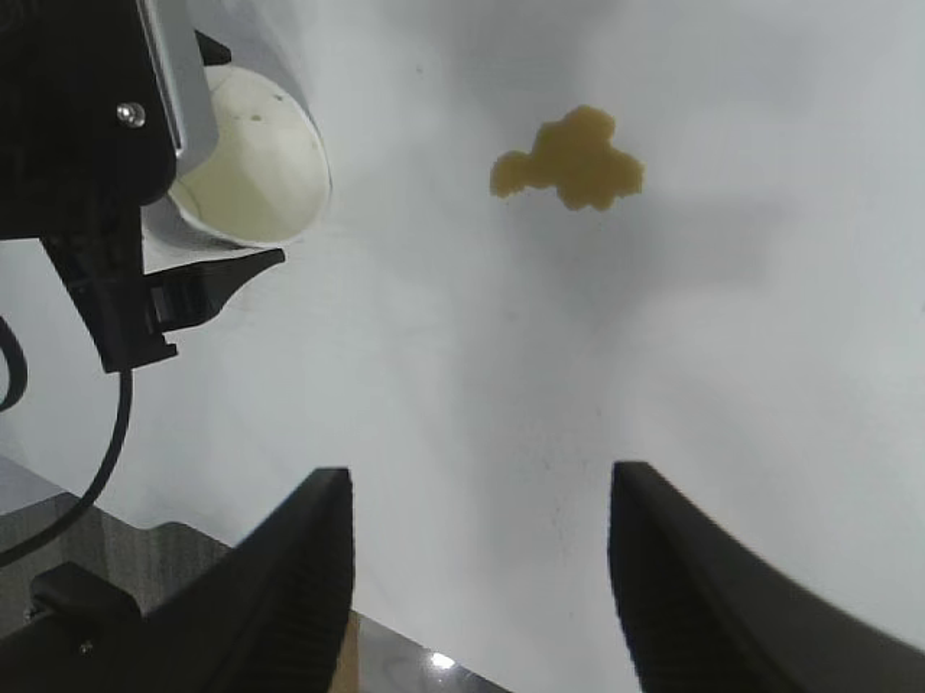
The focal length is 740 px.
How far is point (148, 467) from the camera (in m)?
0.46
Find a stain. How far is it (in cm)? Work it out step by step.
Position in the image: (573, 158)
Edges: (541, 127), (582, 207)
Size in the image = √((582 − 541)² + (207 − 127)²) = 90 px
Physical size ≈ 3.7 cm
Distance from the camera = focal length × physical size / size in the image = 740 × 3.7 / 90 = 30.4 cm
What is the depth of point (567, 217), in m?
0.30
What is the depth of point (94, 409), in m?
0.48
